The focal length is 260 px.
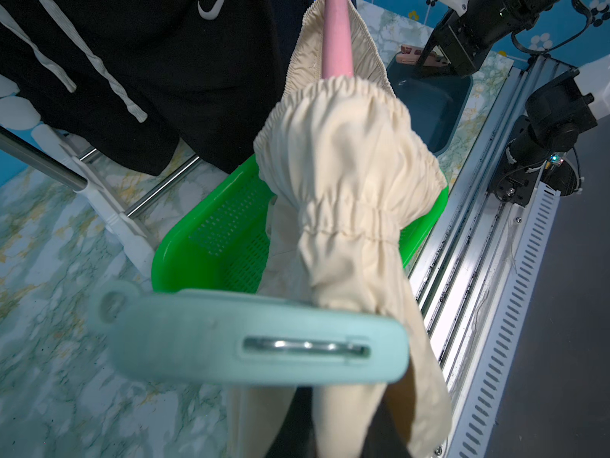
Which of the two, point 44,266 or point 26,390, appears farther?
point 44,266

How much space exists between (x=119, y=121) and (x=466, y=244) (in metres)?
0.609

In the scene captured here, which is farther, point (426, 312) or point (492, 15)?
point (426, 312)

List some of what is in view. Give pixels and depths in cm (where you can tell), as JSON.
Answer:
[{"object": "green basket", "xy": [212, 234], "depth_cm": 41.5}, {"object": "mint clothespin", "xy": [256, 341]}]

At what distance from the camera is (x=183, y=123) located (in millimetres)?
427

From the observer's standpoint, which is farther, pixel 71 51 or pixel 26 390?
pixel 26 390

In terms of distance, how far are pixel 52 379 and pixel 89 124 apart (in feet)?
1.178

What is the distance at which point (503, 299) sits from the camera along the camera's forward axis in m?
0.376

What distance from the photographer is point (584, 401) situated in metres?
0.319

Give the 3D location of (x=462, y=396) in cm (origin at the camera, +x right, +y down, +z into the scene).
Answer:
(21.7, 21.5, 34.0)

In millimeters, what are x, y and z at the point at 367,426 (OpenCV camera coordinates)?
(16, 44, 63)

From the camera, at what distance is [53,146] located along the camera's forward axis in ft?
1.661

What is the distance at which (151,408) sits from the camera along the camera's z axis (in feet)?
1.253

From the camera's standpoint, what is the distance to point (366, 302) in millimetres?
65

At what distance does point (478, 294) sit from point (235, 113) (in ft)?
1.555

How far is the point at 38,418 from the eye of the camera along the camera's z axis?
0.394 metres

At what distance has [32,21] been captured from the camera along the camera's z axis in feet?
1.038

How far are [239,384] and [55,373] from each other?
1.682 feet
